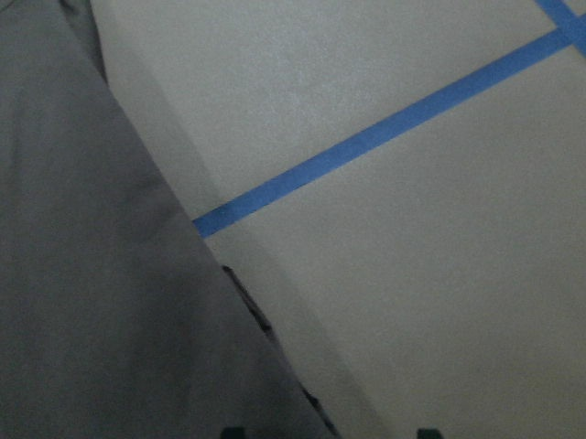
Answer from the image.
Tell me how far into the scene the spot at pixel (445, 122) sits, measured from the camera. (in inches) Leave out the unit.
7.3
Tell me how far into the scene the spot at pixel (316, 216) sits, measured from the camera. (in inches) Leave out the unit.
7.2
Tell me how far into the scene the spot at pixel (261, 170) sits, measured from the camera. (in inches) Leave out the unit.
7.6
